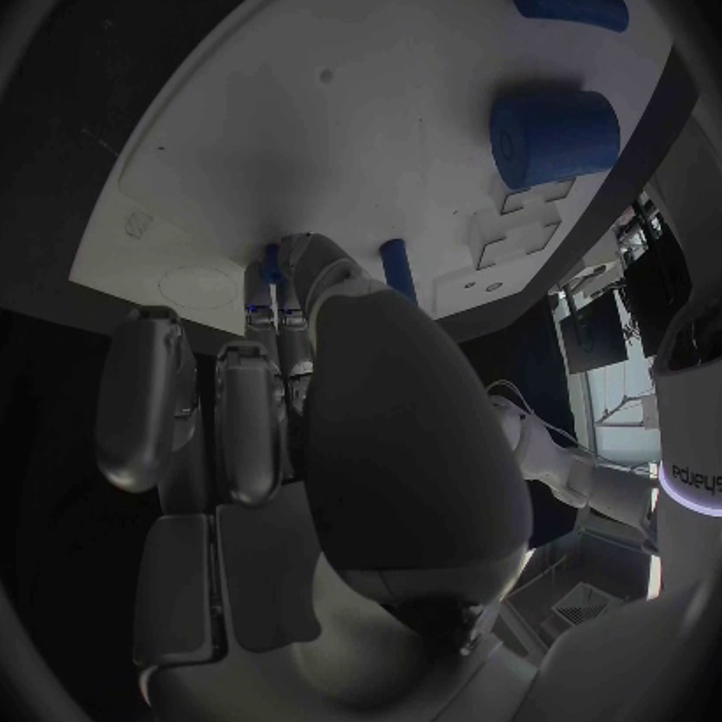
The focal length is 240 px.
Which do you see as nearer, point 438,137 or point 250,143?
point 250,143

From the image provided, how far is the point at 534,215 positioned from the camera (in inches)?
5.06

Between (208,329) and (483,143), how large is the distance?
10.72 inches

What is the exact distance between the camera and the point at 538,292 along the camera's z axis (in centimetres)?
39.4

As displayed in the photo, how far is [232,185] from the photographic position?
0.072m

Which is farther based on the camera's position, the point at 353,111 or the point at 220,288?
the point at 220,288

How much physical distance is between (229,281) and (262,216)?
0.081 m

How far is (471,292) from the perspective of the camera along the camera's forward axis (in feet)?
0.913

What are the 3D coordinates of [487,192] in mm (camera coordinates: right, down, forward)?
(84, -85, 125)

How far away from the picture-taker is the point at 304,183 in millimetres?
83

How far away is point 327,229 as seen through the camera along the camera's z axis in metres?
0.113

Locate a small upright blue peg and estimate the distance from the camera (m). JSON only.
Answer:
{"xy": [397, 266], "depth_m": 0.134}

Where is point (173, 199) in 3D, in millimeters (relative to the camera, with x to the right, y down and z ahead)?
(-73, -50, 64)

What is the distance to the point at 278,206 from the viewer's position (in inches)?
3.51

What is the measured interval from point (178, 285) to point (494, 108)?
8.16 inches

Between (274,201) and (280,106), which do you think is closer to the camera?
(280,106)

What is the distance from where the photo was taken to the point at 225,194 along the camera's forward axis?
0.242 feet
